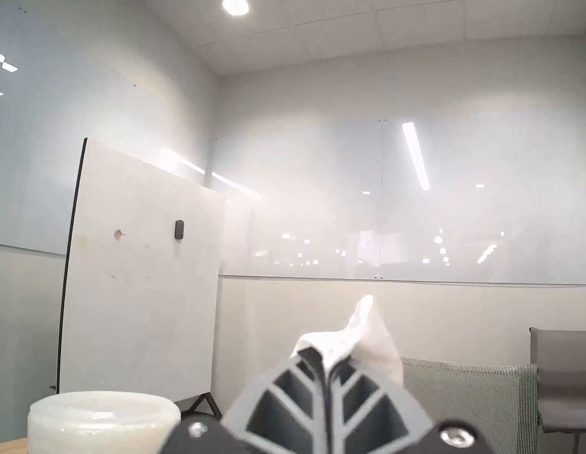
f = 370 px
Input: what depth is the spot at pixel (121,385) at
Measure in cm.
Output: The depth is 197.7cm.
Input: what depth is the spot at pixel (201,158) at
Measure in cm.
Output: The depth is 321.6cm.
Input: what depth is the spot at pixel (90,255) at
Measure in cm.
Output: The depth is 189.5cm.
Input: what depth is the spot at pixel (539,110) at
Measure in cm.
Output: The depth is 232.0cm.
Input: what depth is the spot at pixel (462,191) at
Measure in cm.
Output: The depth is 242.5cm.
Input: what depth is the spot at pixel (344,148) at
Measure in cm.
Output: The depth is 285.9cm.
